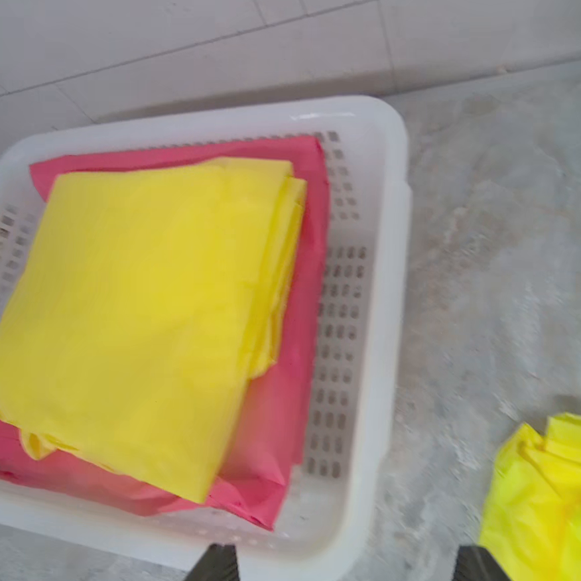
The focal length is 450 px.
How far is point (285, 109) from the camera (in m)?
0.309
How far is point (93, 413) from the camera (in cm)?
27.6
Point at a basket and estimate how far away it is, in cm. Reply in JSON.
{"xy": [299, 556], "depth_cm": 21.8}
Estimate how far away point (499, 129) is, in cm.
37.5
